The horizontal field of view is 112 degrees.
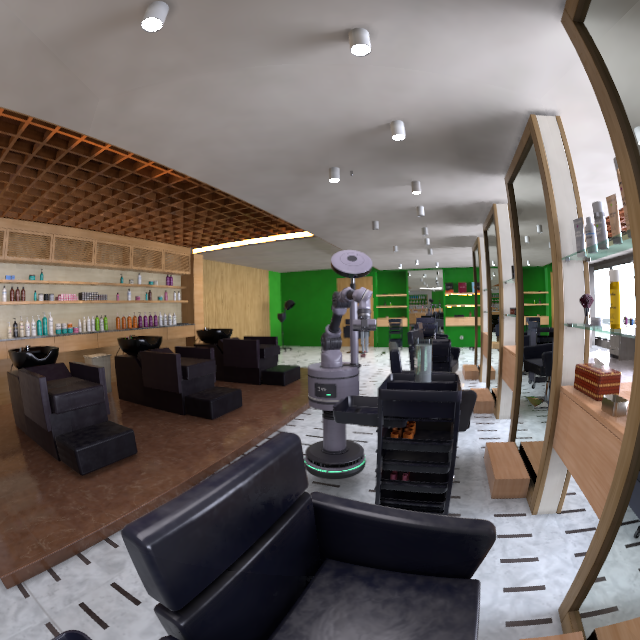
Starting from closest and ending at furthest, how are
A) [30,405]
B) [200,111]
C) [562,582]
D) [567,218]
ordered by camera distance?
[562,582]
[567,218]
[200,111]
[30,405]

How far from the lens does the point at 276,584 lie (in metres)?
0.568

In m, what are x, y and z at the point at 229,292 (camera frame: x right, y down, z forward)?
(-2.393, -0.727, 8.394)

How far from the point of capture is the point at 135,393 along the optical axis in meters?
3.699

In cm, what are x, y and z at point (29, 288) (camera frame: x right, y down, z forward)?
(-431.6, -46.8, 348.2)

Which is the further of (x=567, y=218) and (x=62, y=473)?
(x=62, y=473)

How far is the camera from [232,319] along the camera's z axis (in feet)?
27.935

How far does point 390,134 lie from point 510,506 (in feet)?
8.204

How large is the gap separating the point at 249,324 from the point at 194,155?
7.467 meters

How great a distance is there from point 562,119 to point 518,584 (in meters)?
2.510

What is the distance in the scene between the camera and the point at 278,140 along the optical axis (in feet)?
6.343

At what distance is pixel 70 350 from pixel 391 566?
5.051 meters

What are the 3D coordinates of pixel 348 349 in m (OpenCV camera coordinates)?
(0.856, 0.886, 9.756)

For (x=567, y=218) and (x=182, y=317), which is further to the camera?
(x=182, y=317)

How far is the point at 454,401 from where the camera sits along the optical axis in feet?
4.126

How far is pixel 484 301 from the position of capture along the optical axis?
4.729 meters

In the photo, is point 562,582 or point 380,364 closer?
point 562,582

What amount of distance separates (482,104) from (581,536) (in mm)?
2453

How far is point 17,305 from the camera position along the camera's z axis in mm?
3294

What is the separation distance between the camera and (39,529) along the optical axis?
41.93 inches

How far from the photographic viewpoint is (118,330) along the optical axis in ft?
15.576

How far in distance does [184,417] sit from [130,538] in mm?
3331

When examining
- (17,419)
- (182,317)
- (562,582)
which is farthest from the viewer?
(182,317)
